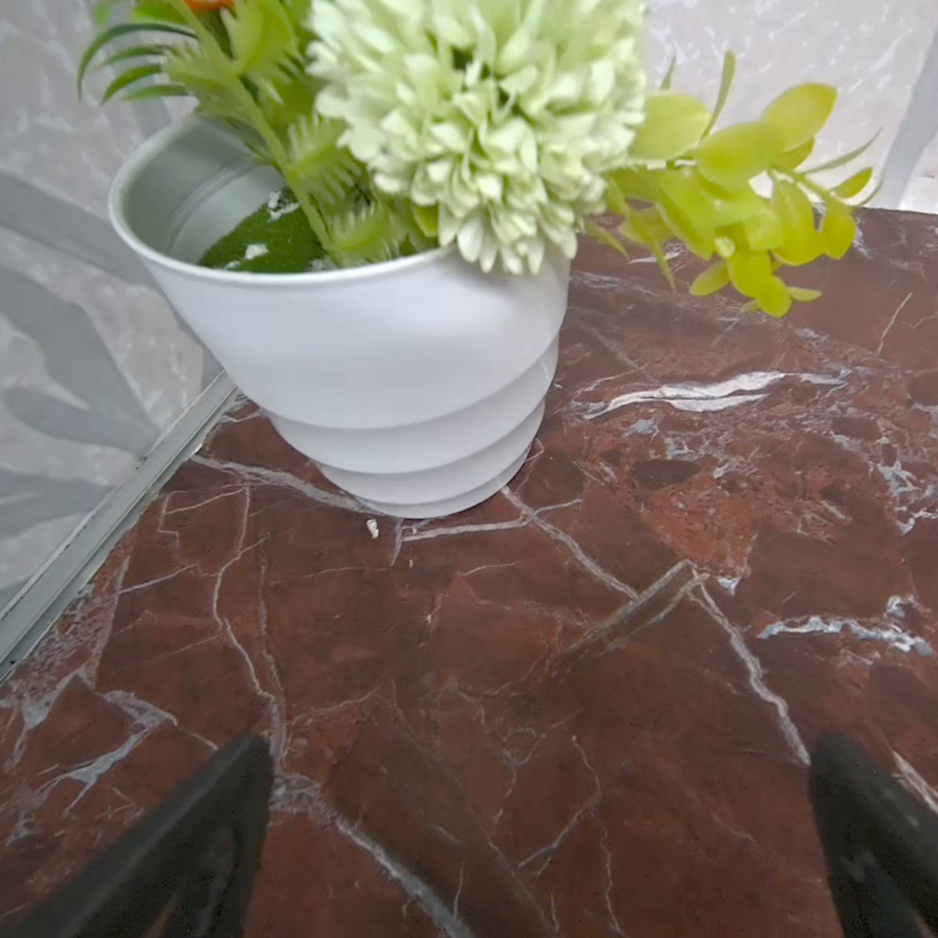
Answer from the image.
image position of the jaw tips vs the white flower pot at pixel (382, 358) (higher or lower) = Lower
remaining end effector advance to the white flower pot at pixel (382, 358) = 0.065 m
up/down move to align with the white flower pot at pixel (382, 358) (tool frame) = Up 0.050 m
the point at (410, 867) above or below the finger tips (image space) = Below
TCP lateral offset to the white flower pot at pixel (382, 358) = Left 0.040 m
